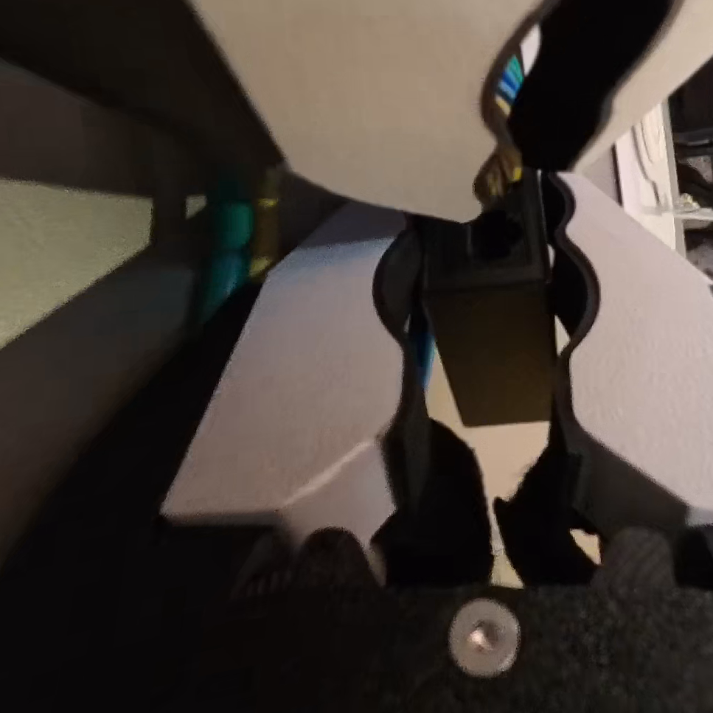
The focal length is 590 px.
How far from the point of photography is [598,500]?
7.2 cm

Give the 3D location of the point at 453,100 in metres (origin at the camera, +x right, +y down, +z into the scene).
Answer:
(0.010, -0.025, 0.053)

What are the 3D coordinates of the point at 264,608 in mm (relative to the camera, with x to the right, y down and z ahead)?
(-6, 20, 61)

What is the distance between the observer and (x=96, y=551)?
0.073m

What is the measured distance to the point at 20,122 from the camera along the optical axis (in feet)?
0.302

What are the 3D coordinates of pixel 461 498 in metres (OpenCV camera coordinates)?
(0.018, 0.021, 0.100)

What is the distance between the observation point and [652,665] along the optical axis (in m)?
0.050

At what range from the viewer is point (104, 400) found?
10.5 centimetres

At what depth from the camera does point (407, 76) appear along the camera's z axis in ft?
0.156

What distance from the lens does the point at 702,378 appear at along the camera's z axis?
0.072 metres

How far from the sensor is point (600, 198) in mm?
104

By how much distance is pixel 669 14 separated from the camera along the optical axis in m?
0.051
